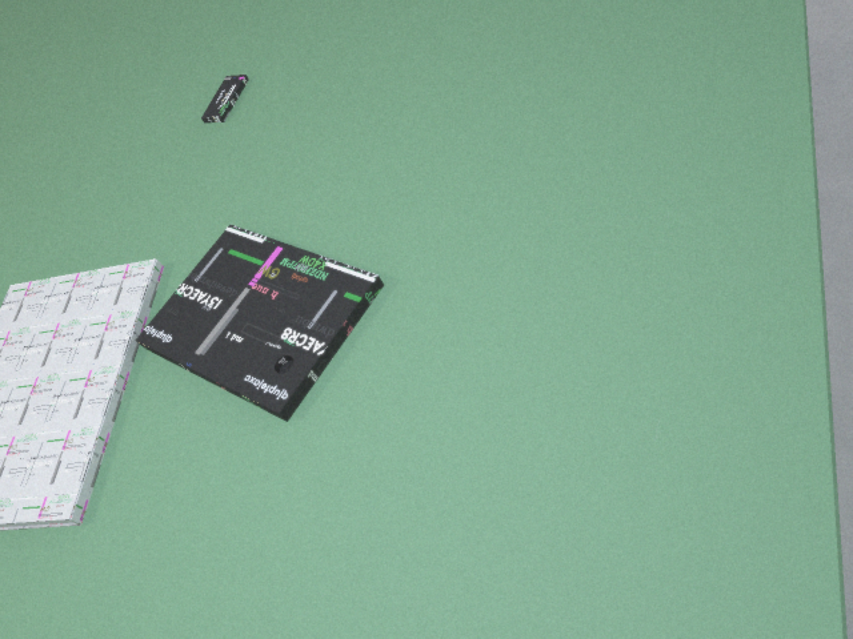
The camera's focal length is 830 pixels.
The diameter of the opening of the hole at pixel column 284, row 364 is 1.4cm.
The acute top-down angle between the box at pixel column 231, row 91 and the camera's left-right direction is 72 degrees.
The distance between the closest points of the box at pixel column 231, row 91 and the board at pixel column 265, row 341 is 15.4cm.
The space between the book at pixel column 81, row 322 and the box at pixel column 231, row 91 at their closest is 17.0cm.
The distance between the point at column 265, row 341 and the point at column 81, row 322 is 18.2cm.
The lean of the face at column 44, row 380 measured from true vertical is 90 degrees.
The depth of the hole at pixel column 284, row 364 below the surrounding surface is 0.7cm.
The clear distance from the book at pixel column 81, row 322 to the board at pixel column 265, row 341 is 0.6cm.
